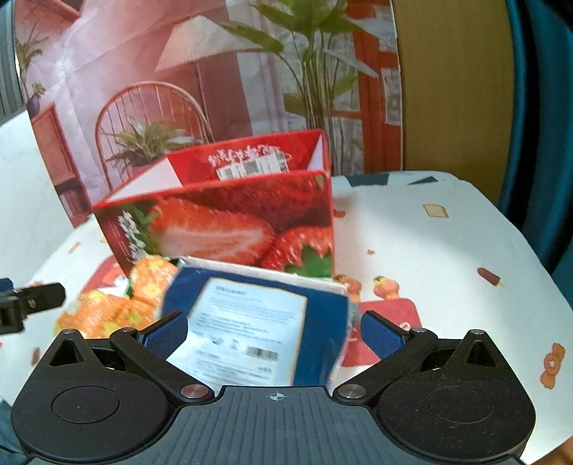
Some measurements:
[request] How far off is the box near (222, 229) from whoever took this picture in inches? A rough figure will do. Tell me briefly.
[reply] Approximately 11 inches.
[request] Guess how far point (129, 171) is from the lens. Measure in inches. A rough figure will do. Tell me briefly.
[reply] It's about 30 inches away.
[request] Point (164, 338) — depth in inches? A rough figure will do. Tell me briefly.
[reply] It's roughly 4 inches from the lens.
[request] How far back from the lens is point (150, 48) in inches? A rough figure will do. Tell me briefly.
[reply] Estimated at 20 inches.
[request] How far into the scene is point (301, 66), counting from the camera in inches? A rough figure will do. Tell me briefly.
[reply] Somewhere near 21 inches.
